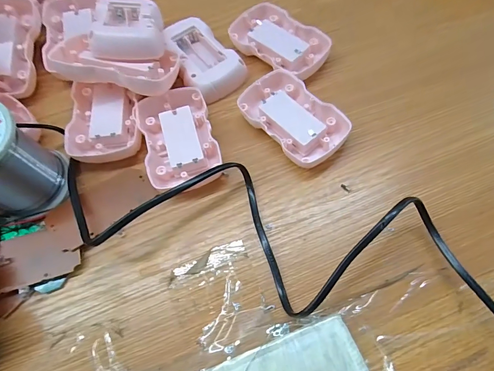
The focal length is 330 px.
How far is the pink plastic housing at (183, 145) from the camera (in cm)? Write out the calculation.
Opposite edges: (162, 94), (189, 179)
Real size ≈ 7.1 cm
Size in the image = sqrt((189 - 162)^2 + (179 - 94)^2) = 89 px
Depth = focal length * real size / size in the image = 330 * 7.1 / 89 = 26.3 cm
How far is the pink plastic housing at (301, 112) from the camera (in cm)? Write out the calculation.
Opposite edges: (255, 81), (335, 152)
Real size ≈ 8.7 cm
Size in the image = sqrt((335 - 255)^2 + (152 - 81)^2) = 107 px
Depth = focal length * real size / size in the image = 330 * 8.7 / 107 = 26.8 cm
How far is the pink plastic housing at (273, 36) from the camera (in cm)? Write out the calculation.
Opposite edges: (235, 18), (324, 63)
Real size ≈ 9.0 cm
Size in the image = sqrt((324 - 235)^2 + (63 - 18)^2) = 100 px
Depth = focal length * real size / size in the image = 330 * 9.0 / 100 = 29.7 cm
